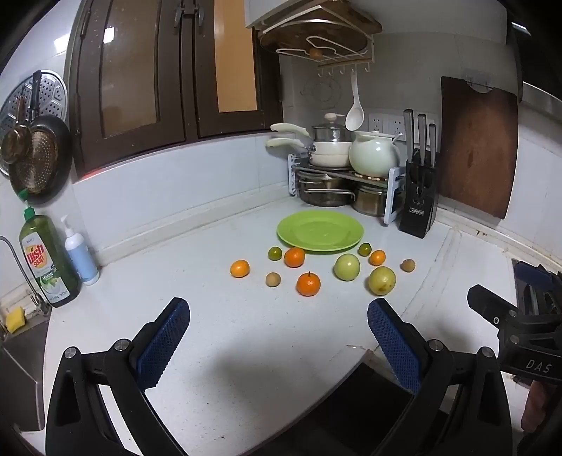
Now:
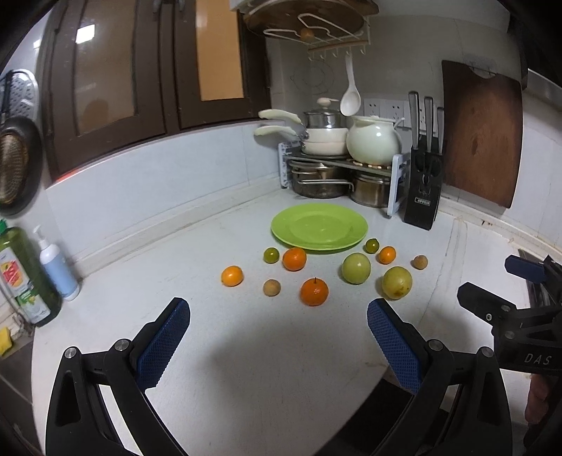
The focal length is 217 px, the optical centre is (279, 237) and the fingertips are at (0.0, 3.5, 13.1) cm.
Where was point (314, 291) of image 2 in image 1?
[307, 282]
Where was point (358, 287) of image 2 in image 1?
[349, 283]
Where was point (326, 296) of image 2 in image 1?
[318, 288]
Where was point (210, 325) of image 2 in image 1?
[217, 312]
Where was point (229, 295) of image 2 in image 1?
[237, 284]
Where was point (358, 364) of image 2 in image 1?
[341, 347]
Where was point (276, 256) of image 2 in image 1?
[279, 254]
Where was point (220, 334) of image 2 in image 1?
[226, 320]
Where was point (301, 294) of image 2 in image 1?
[297, 285]
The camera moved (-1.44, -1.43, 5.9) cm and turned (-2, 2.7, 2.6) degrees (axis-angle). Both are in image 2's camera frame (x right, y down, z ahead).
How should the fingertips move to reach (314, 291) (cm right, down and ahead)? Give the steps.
Same point in image 1: (307, 282)
Lens distortion: small
Corrected for the turn = (307, 282) rotated by (2, -2.7, -2.6) degrees = (298, 273)
Parallax in y = 273 − 291 = -18 px
Pixels from centre = 273 − 237 = 36 px
Depth = (focal length × move down − pixels from centre × move ahead) ÷ parallax = (217 × (-1.43) − 36 × 5.9) ÷ (-18) = (-310.31 − 212.4) ÷ (-18) = -522.71 ÷ (-18) = 29.0 cm
Right of the camera ≈ 4.8 cm
Down from the camera ≈ 7.4 cm
From the fingertips = (right, down, depth) − fingertips = (4.8, 7.4, 29.0) − (0.0, 3.5, 13.1) = (4.8, 3.9, 15.9) cm
Would closing now pinch that exact spot? no
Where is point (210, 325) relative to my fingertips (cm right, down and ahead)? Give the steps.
Same point in image 1: (217, 312)
Lens distortion: too large to triangulate
Depth by eye ≈ 28.1 cm
Right of the camera ≈ -9.9 cm
Down from the camera ≈ 12.6 cm
From the fingertips = (right, down, depth) − fingertips = (-9.9, 12.6, 28.1) − (0.0, 3.5, 13.1) = (-9.9, 9.1, 15.0) cm
Would closing now pinch that exact spot? no
